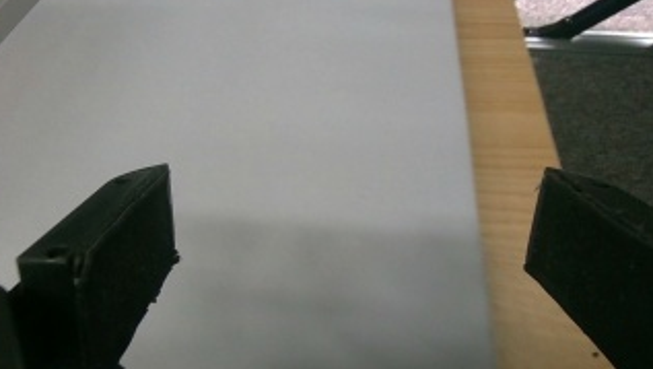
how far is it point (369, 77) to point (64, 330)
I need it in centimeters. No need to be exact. 16cm
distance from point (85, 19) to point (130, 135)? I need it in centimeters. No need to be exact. 10cm
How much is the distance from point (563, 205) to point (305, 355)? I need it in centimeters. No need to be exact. 8cm
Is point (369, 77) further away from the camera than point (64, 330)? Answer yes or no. yes
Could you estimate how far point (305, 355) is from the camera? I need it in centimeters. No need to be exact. 12cm
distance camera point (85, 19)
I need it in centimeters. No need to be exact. 22cm
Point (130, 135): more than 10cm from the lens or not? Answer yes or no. yes
